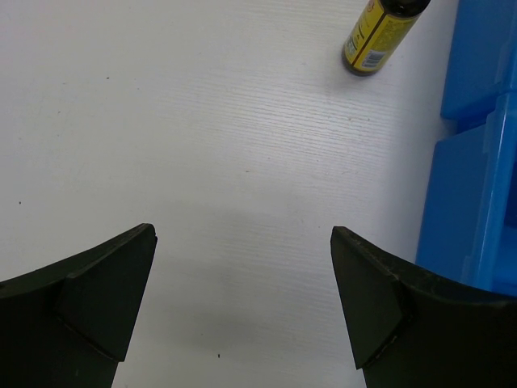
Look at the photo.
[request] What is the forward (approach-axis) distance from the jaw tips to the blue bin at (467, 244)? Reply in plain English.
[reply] 3.8 centimeters.
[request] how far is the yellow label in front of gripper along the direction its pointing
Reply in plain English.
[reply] 17.1 centimeters or so.
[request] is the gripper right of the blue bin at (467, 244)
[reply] No.
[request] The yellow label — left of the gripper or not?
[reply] No.
